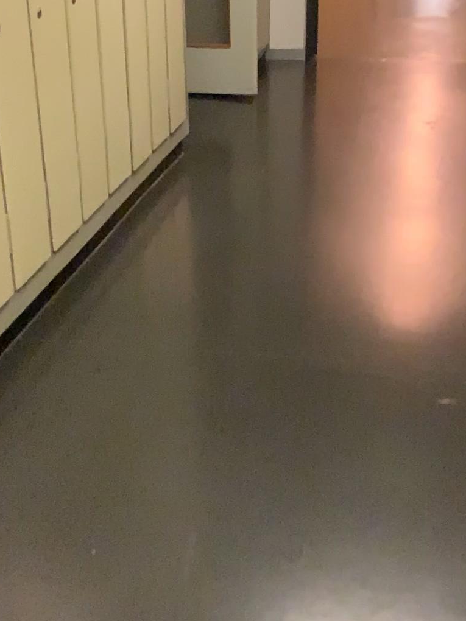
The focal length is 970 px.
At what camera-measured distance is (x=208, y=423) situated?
103 inches

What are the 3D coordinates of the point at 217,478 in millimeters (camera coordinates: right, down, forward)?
(-37, 409, 2396)

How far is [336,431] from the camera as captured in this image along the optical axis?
8.44 ft

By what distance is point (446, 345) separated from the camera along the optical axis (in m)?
3.00

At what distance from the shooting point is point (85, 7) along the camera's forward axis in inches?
131

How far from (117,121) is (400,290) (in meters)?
1.32

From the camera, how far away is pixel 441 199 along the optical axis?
13.8 feet

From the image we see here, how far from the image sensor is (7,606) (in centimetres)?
199

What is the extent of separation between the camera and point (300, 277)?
11.4ft

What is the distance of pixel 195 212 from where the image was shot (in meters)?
4.09

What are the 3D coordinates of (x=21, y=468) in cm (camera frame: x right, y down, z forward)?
(-53, 39, 243)

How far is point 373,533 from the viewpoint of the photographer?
2192 mm

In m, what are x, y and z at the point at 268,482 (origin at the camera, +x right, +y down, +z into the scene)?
(0.08, 0.42, 2.38)
